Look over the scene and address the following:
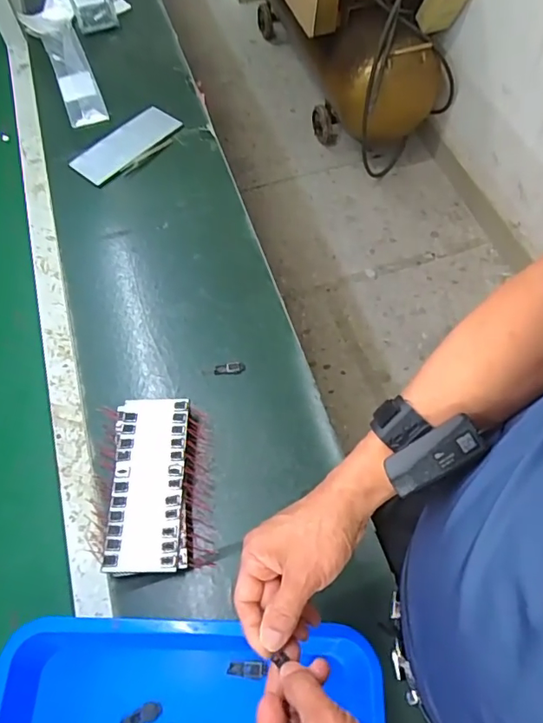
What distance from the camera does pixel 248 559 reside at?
16.20 inches

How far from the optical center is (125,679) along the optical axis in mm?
520

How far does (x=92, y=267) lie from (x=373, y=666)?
0.64 meters

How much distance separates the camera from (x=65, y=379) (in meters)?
0.69

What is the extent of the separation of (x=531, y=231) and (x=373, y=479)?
1492 mm

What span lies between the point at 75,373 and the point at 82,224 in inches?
10.31

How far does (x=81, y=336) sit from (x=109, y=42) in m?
0.68

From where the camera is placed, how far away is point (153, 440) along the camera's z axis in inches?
24.00

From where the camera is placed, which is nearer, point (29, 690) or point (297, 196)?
point (29, 690)

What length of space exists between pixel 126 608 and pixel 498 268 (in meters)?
1.58

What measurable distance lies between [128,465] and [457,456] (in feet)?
1.27

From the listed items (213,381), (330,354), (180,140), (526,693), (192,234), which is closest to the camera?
(526,693)

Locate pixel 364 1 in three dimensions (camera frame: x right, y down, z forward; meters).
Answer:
(0.283, -1.093, 1.550)

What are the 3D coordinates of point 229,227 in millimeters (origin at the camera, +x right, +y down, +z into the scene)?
(-65, -208, 795)

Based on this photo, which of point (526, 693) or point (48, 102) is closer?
point (526, 693)

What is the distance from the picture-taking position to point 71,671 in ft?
1.70

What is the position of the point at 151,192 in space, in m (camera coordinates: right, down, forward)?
(-0.196, -0.276, 0.835)

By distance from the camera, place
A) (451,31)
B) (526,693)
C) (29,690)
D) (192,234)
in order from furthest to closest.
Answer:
(451,31) → (192,234) → (29,690) → (526,693)

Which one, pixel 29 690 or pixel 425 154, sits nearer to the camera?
pixel 29 690

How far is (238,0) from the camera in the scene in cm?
220.7

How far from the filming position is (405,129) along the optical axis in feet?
5.87

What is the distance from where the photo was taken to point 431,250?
5.674 ft

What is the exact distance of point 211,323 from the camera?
72.7cm
